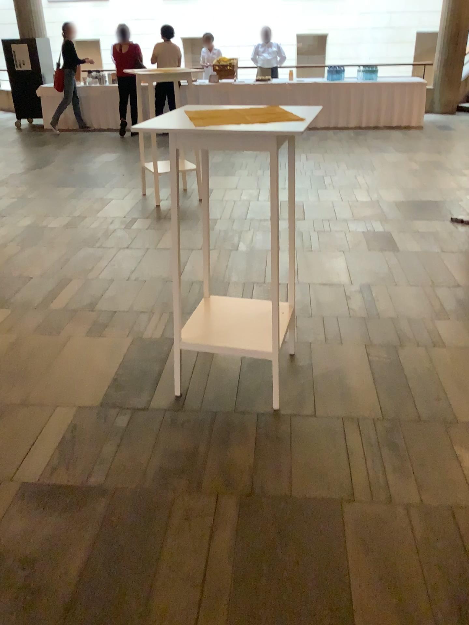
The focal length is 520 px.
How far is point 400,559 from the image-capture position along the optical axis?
163 centimetres

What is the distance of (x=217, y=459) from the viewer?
2.04 m

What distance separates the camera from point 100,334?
9.51 ft

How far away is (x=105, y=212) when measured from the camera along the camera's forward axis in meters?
4.85

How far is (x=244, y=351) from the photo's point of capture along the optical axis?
2.23 m

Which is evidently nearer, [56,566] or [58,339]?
[56,566]

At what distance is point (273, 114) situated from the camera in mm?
1916

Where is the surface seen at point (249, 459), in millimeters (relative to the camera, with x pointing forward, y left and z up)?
(2039, -54, -582)

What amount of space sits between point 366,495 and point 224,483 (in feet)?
1.68

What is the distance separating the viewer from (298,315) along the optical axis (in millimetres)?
3045

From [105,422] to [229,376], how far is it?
2.06 ft

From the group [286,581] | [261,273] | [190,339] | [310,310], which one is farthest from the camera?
[261,273]

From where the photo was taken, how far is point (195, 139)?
182 cm

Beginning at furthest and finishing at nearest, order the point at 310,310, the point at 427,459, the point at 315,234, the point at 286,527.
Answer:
the point at 315,234 → the point at 310,310 → the point at 427,459 → the point at 286,527

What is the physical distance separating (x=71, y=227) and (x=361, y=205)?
2.68 metres

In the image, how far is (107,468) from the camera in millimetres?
2002

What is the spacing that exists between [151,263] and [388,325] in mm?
1733

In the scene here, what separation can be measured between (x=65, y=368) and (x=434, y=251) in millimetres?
2776

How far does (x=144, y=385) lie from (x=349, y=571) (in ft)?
4.14

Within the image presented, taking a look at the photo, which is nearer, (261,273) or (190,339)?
(190,339)

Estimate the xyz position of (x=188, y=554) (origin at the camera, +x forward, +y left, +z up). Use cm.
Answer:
(166, 15, -78)

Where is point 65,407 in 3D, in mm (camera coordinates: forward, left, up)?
(2346, 765, -438)

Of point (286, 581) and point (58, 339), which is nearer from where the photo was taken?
point (286, 581)
